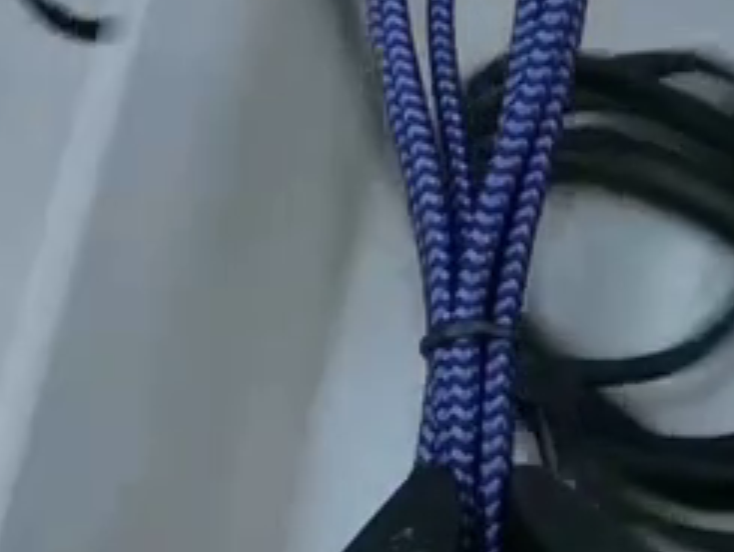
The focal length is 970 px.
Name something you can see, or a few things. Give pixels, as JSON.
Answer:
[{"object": "black coiled cable", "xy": [714, 304]}, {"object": "blue-purple cable", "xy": [474, 199]}]

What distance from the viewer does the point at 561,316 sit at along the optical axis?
0.17m

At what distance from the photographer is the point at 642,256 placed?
0.561 ft

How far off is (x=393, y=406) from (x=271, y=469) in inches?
0.96

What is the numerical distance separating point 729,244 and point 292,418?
82 mm

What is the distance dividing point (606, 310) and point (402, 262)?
37 mm

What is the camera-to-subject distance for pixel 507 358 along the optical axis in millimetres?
105

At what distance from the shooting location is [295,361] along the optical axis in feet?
0.56

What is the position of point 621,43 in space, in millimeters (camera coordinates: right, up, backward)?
(48, 43, -186)

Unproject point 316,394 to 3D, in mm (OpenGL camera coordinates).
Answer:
(-9, -22, -176)

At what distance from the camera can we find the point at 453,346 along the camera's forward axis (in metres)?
0.11

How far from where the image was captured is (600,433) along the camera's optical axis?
15.4cm

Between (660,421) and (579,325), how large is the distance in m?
0.02

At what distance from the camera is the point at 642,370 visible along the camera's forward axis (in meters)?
0.16

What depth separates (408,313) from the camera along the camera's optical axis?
176 millimetres
